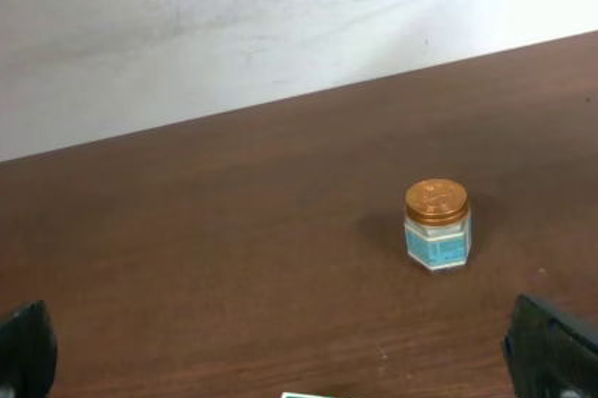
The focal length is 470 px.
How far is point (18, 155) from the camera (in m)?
0.67
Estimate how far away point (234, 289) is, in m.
0.35
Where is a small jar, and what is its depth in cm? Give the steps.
Position in the image: (438, 241)
Opposite edges: (438, 179), (438, 268)
Span in the image = 268 - 179 = 89 px
Actual span ≈ 6.0 cm
Depth = focal length × actual span / span in the image = 470 × 6.0 / 89 = 31.7 cm
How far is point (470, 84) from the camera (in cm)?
54.4
